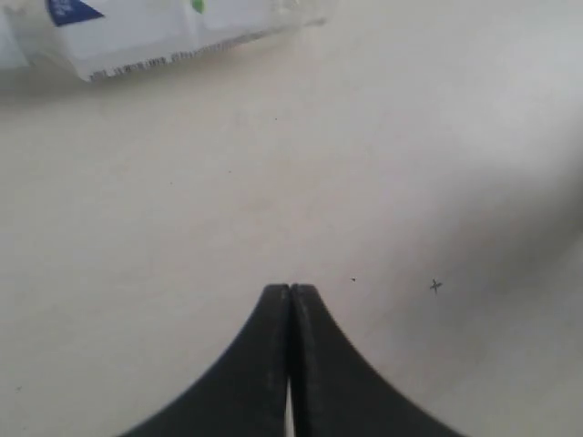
quick q: point (321, 355) farther from cam than point (564, 39)?

No

Depth reading at point (427, 116)?

34 cm

I'm wondering how far point (564, 39) is from point (127, 246).

39 cm

Point (127, 246) is it farther from camera than point (230, 360)?

Yes

Depth of point (291, 370) from the viewer?

10 cm

How far does point (77, 172) lie from the point of view of this shot?

28 cm

